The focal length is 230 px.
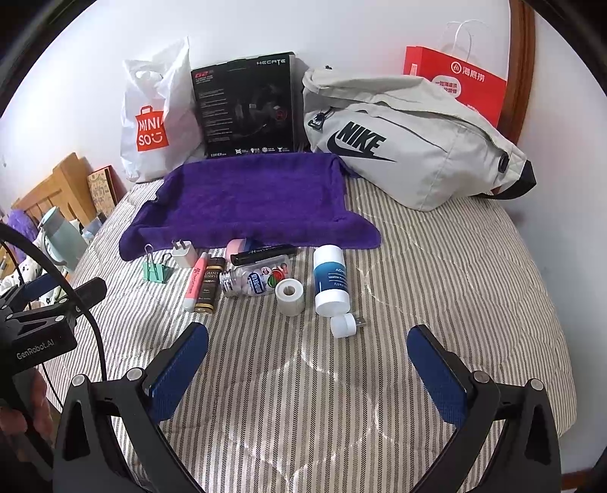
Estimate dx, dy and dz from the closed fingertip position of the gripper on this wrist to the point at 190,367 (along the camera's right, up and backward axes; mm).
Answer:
(-53, -11, 44)

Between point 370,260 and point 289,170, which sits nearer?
point 370,260

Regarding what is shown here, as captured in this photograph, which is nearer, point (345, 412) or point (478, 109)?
point (345, 412)

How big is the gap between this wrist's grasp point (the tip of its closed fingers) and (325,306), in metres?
0.101

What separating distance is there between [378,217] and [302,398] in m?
0.275

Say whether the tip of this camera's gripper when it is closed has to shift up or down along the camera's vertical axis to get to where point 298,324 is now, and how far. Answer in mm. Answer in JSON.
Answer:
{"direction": "down", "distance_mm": 34}

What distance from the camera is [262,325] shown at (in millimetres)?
241

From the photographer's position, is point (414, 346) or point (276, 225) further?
point (276, 225)

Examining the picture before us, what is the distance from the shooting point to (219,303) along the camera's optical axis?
0.851 ft

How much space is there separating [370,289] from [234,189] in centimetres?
29.5

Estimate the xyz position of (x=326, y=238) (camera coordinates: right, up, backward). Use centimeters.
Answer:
(2.3, 2.5, -29.5)

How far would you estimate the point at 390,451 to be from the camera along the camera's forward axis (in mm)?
149

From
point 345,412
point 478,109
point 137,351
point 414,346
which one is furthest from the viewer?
point 478,109

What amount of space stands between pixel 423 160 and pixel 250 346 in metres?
0.331

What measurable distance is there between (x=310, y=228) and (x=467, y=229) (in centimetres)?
27.5

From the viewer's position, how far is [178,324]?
0.788 ft

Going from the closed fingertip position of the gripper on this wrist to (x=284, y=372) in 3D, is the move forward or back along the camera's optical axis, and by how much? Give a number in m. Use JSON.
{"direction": "forward", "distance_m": 0.078}

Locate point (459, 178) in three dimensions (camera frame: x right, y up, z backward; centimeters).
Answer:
(22.5, 12.0, -28.2)

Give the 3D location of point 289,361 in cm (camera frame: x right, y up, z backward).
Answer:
(-1.9, -10.2, -21.5)

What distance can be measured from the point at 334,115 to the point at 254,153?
0.201 m

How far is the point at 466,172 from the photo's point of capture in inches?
10.56

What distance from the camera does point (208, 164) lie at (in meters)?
0.424

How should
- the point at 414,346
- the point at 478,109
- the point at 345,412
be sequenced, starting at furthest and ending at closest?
1. the point at 478,109
2. the point at 345,412
3. the point at 414,346

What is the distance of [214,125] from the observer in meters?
0.428

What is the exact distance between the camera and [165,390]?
0.063 metres

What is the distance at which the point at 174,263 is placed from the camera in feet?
0.989

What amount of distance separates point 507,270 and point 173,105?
0.682 meters
